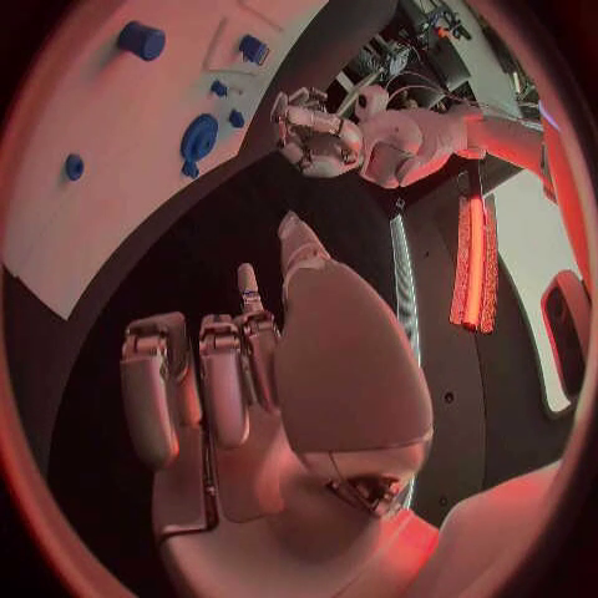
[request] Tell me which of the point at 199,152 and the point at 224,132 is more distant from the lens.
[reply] It would be the point at 224,132.
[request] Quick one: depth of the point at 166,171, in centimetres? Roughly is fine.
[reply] It's about 16 cm away.
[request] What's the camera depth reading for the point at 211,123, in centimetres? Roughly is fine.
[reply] I'd estimate 16 cm.
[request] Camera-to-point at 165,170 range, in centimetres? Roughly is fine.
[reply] Maybe 16 cm.
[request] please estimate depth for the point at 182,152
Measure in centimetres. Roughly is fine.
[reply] Estimated at 16 cm.
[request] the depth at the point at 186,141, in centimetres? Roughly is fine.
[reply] Looks like 15 cm.
